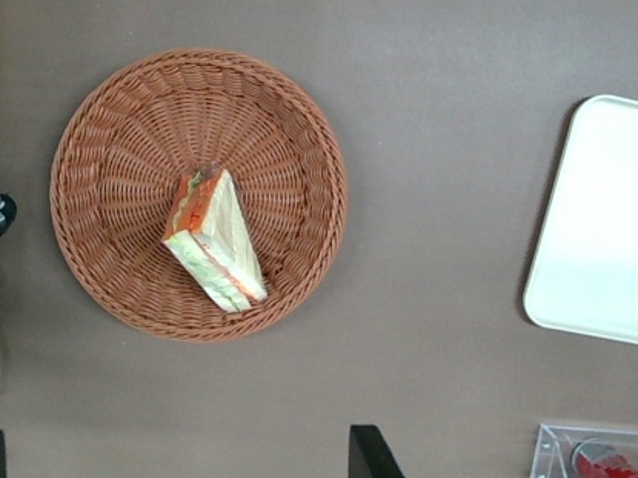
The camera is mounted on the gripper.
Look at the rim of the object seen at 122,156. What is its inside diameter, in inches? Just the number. 10.7
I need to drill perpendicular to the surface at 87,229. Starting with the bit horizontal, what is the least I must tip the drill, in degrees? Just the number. 44
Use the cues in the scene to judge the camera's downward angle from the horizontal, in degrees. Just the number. 76
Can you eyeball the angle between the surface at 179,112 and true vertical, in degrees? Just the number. 80
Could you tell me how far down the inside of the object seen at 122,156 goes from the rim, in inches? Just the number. 1.7
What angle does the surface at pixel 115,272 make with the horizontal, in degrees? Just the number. 45
